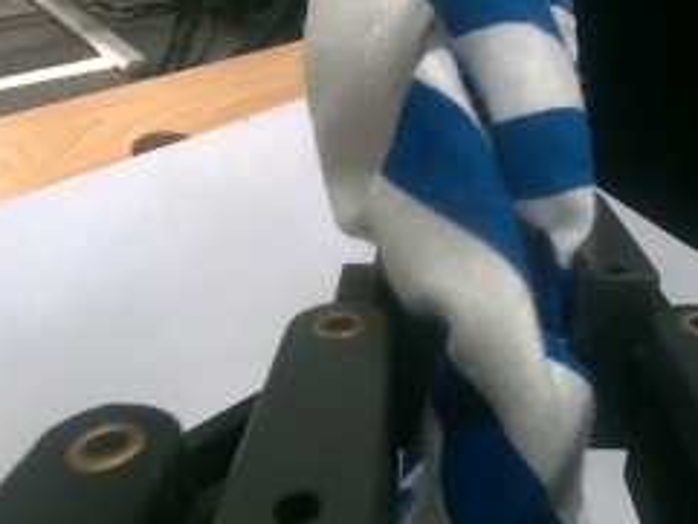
<question>Measure how far pixel (44, 189) and the twisted cloth at (485, 293) are from each other.</question>
<answer>The distance separating pixel (44, 189) and the twisted cloth at (485, 293) is roughly 38.4 centimeters.</answer>
<question>Note to self: check how much farther pixel (7, 256) is from the camera than the twisted cloth at (485, 293).</question>
<answer>The depth gap between the twisted cloth at (485, 293) and the farther pixel (7, 256) is 28.6 centimeters.</answer>
<question>Not the pixel distance, the real one: how far is pixel (250, 120) from pixel (36, 389)?</question>
<answer>The actual distance between pixel (250, 120) and pixel (36, 389) is close to 25.9 centimeters.</answer>
<question>Find which of pixel (36, 389) and pixel (331, 334) lies farther from the camera.</question>
<answer>Comparing pixel (36, 389) with pixel (331, 334), the object at greater depth is pixel (36, 389).</answer>
<question>dist pixel (97, 319) to pixel (331, 334)?</question>
<answer>Straight-line distance, pixel (97, 319) to pixel (331, 334): 28.6 centimeters.</answer>
<question>Distance of pixel (97, 319) from the lens?</question>
<answer>Looking through the camera, pixel (97, 319) is about 33.8 centimeters away.</answer>
